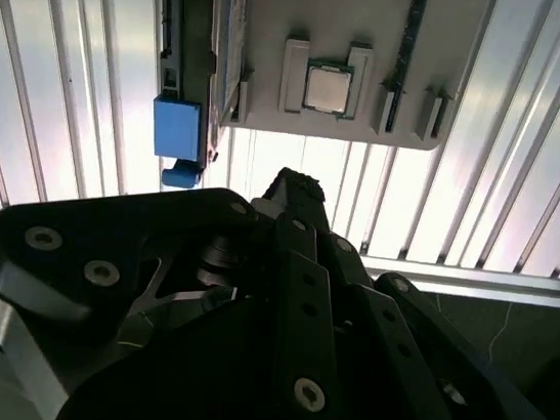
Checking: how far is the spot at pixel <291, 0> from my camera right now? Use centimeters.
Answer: Approx. 29.2 centimeters.
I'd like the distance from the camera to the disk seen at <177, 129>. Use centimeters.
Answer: Approx. 18.4 centimeters.
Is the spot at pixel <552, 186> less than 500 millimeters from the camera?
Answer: Yes.
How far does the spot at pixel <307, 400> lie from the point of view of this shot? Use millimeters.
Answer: Approx. 63 millimeters.
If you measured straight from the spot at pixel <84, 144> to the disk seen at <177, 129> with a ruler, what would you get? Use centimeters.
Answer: Approx. 22.1 centimeters.
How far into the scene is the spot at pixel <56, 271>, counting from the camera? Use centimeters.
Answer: Approx. 6.7 centimeters.
